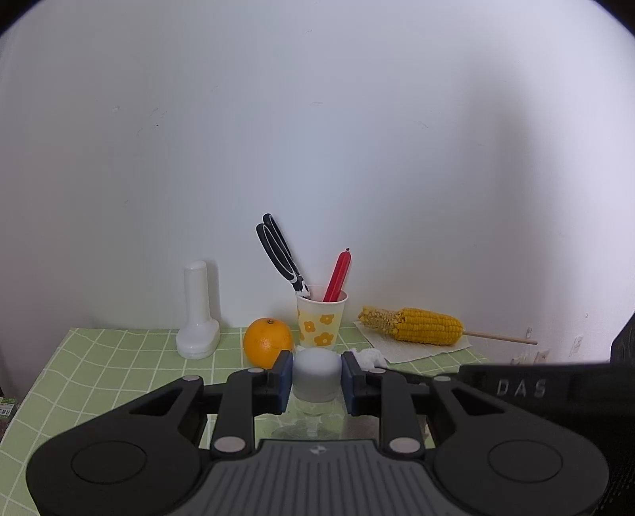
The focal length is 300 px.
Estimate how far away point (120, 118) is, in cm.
33.5
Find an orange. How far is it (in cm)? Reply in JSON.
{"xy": [268, 341], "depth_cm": 38.9}
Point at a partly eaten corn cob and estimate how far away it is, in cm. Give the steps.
Pixel: (417, 325)
Endpoints: (409, 342), (412, 308)
Apparent span = √((412 - 409)² + (342 - 308)²) = 34 px
True span ≈ 5.9 cm
Distance from the camera = focal length × true span / apparent span = 300 × 5.9 / 34 = 52.1 cm
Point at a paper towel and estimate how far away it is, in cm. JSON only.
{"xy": [417, 349], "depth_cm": 48.7}
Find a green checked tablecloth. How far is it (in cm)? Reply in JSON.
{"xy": [118, 357], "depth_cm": 38.5}
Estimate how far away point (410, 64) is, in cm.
41.8
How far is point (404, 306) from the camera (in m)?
0.573
